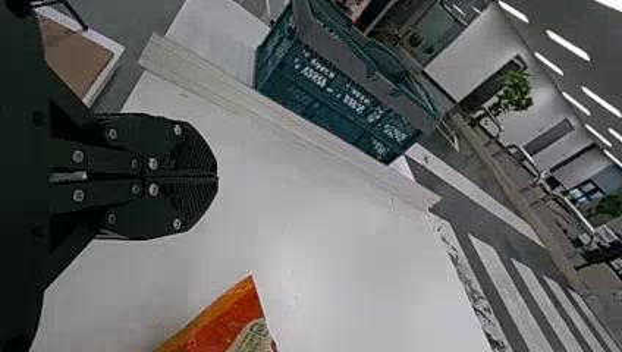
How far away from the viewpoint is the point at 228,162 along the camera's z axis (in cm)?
38.4

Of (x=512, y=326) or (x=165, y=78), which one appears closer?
(x=165, y=78)

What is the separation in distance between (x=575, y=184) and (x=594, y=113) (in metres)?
4.868

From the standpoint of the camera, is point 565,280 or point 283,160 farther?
point 565,280

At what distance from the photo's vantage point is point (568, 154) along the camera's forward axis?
12.055m

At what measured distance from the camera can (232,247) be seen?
1.027 ft

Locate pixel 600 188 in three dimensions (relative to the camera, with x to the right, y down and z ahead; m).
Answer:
(10.856, 0.529, 12.046)

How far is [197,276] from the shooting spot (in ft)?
0.886

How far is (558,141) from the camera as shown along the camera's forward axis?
11.831 m

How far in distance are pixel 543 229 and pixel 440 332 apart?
6.676 metres

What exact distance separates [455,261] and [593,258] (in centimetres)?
511.9

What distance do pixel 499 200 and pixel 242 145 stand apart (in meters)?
6.012

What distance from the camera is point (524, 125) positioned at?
35.216 ft

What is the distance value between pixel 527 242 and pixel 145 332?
581.2 centimetres

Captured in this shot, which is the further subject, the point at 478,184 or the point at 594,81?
the point at 594,81

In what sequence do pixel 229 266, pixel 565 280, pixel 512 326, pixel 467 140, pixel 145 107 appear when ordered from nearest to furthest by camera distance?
pixel 229 266 → pixel 145 107 → pixel 512 326 → pixel 565 280 → pixel 467 140

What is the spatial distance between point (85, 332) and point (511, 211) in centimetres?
639.1

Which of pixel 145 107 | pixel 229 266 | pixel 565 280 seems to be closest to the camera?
pixel 229 266

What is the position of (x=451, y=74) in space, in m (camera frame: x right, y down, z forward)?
(4.127, -3.078, 9.694)

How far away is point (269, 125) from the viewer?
0.479m

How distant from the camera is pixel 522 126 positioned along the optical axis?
1072.7cm

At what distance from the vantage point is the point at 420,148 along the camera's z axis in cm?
409.9

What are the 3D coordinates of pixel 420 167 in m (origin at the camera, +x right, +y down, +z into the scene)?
(1.169, -0.075, 3.572)
